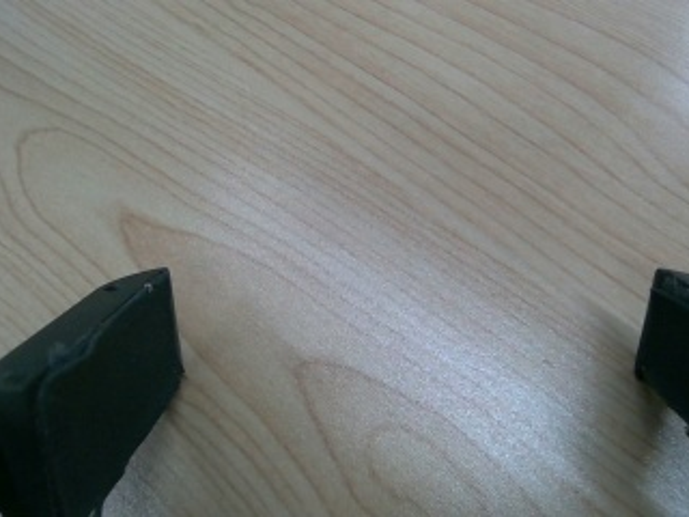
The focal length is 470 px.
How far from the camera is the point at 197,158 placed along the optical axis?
0.400ft

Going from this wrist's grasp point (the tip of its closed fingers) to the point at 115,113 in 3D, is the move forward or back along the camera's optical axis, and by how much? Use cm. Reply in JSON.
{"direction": "forward", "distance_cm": 1.9}

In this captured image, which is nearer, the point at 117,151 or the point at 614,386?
the point at 614,386

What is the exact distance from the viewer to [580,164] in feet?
0.382

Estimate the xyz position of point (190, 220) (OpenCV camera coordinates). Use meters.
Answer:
(-0.037, -0.009, 0.114)

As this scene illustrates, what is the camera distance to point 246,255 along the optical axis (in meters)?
0.109

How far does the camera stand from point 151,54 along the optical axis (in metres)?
0.140

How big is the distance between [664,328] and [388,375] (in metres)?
0.050

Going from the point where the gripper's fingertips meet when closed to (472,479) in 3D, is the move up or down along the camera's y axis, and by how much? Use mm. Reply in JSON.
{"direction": "down", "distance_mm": 35}

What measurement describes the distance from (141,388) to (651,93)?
0.474ft

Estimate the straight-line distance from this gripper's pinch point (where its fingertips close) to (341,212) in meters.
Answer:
0.023

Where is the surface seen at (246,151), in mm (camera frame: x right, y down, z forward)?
(-25, -28, 122)

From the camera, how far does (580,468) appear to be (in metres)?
0.086

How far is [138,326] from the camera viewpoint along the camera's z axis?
0.072 metres

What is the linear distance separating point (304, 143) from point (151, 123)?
0.042 m

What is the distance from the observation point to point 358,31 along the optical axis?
14.1 centimetres

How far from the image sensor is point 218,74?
13.5cm

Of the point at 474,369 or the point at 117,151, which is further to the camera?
the point at 117,151

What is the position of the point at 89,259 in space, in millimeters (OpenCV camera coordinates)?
(-59, 0, 110)

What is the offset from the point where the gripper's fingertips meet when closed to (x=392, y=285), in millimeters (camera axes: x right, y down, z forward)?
(-3, 0, -8)

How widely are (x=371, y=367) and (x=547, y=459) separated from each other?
0.124ft

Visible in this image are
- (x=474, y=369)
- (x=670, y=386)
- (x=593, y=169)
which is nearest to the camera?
(x=670, y=386)

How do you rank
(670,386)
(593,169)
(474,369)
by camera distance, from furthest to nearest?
(593,169)
(474,369)
(670,386)

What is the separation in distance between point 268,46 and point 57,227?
3.01 inches

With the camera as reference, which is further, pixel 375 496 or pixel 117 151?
pixel 117 151

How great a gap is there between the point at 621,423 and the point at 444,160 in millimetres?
71

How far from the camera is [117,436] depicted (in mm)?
67
